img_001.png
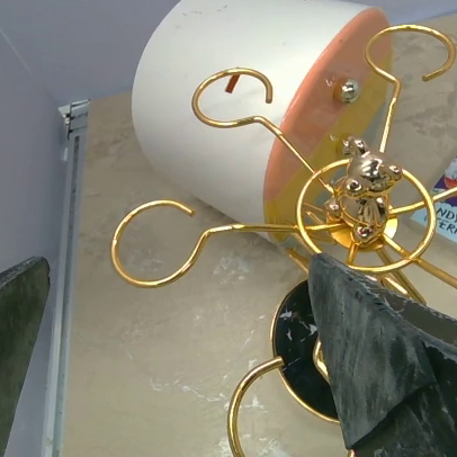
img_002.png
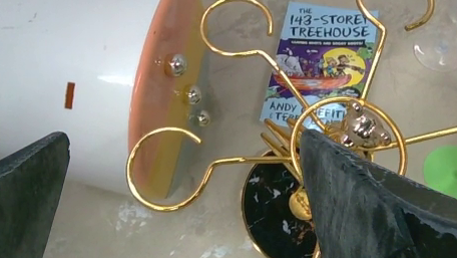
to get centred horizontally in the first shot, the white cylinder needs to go left.
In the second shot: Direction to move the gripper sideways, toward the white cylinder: left.
